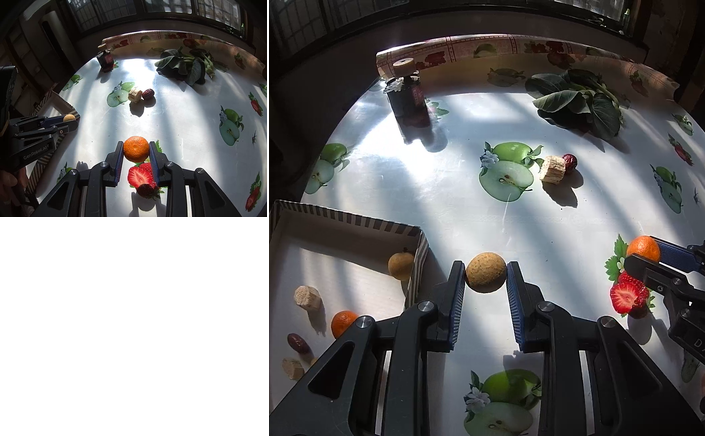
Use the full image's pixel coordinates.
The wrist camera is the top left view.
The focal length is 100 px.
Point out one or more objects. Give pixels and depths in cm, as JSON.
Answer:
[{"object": "orange mandarin", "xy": [136, 151], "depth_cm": 10.3}]

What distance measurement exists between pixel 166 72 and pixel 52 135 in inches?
11.18

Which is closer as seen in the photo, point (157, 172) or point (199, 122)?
point (157, 172)

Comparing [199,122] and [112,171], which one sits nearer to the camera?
[112,171]

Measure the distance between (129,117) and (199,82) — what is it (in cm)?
20.0

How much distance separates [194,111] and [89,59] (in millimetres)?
2017

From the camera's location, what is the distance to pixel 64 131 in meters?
0.128

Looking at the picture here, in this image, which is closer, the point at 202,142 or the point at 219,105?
the point at 202,142

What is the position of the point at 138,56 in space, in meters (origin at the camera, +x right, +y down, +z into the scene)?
(0.018, -0.246, 0.353)

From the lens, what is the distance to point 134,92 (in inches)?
7.97

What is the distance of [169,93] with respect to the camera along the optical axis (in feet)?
0.713

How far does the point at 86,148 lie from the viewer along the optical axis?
0.191 m

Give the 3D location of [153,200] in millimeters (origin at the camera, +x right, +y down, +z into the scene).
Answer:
(29, 125, 119)

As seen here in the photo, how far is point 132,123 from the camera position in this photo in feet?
0.654

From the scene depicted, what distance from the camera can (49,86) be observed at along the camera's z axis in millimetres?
1359

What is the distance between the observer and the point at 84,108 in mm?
258

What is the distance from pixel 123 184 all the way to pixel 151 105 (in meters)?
0.158

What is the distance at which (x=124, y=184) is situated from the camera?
5.59 inches
